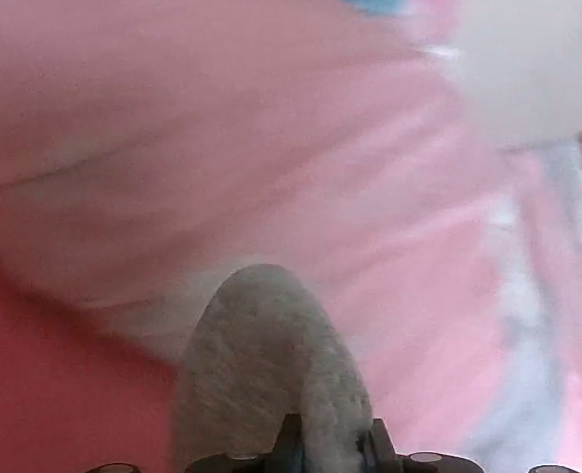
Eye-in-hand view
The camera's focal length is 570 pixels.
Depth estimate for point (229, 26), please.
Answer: about 24.6 cm
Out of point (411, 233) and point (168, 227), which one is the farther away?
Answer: point (411, 233)
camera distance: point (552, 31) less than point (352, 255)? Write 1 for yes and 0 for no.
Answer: 0
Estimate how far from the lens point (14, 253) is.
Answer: about 26.2 cm
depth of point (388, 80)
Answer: about 32.4 cm
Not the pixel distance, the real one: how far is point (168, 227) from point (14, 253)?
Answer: about 8.1 cm
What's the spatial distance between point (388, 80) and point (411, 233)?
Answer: about 9.5 cm
